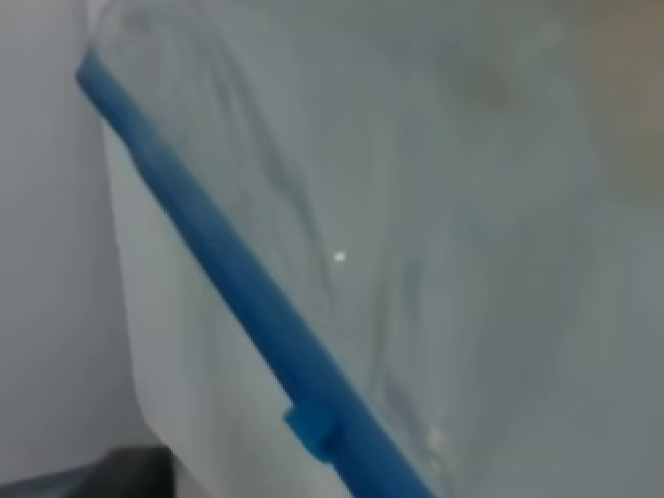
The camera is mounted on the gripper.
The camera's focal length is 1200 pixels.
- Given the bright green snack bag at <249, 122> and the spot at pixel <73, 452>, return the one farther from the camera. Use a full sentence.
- I can't see the bright green snack bag here.
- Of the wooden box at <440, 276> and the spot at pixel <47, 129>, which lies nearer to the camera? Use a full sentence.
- I'd need a view that shows the wooden box, and this one doesn't.
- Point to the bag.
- <558, 233>
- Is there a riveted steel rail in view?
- No
